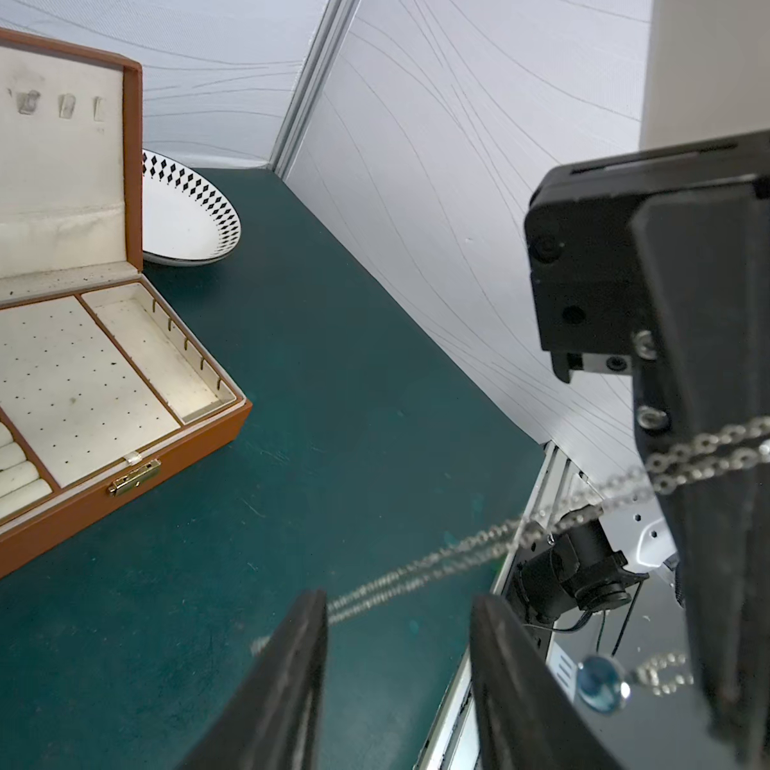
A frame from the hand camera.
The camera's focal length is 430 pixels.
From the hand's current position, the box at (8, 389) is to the left.
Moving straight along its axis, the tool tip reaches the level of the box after twenty centimetres.
